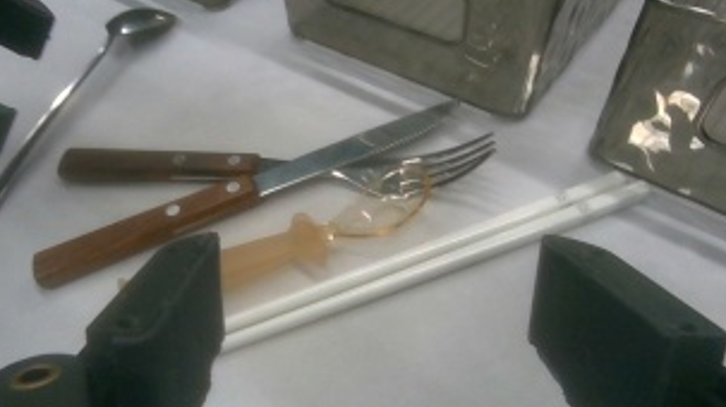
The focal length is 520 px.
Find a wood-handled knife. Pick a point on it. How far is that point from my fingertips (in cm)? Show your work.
Where the fingertips would meet: pixel (371, 263), depth ≈ 11.2 cm
Wood-handled knife: pixel (77, 257), depth ≈ 21.3 cm
Forward = object depth - fingertip depth = 21.3 - 11.2 = 10.1 cm
Right of the fingertips ≈ -11.2 cm
Down from the fingertips ≈ 0.4 cm
Distance = √(forward² + right² + down²) = √(10.1² + (-11.2)² + 0.4²) = 15.1 cm
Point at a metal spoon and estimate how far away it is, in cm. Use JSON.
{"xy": [137, 22], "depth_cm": 31.7}
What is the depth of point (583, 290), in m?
0.08
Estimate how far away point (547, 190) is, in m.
0.23
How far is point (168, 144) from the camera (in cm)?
26.5
